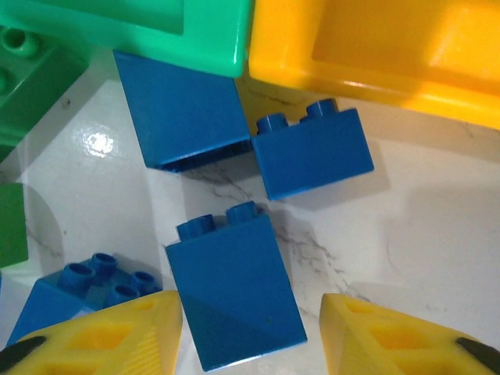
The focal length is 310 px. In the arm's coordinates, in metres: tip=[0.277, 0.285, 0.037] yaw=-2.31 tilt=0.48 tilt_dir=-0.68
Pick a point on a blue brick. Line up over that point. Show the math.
Blue brick: at (234, 297)
Going straight down, the gripper lands at: (251, 308)
Offset right in the picture: about -0.004 m
Offset up in the picture: about 0.004 m
Picture right, in the arm's axes = (cos(yaw), sin(yaw)) = (cos(-2.31), sin(-2.31)) = (-0.674, -0.739)
Picture up, in the arm's axes = (-sin(yaw), cos(yaw)) = (0.739, -0.674)
Move = offset right * picture right + offset up * picture up = -0.004 * (-0.674, -0.739) + 0.004 * (0.739, -0.674) = (0.006, 0.000) m
Goal = tip + move = (0.277, 0.285) + (0.006, 0.000) = (0.283, 0.285) m
Distance to move = sqrt(0.006^2 + 0.000^2) = 0.006 m
Lined up already (within 0.02 m)? 0.006 < 0.02, so yes
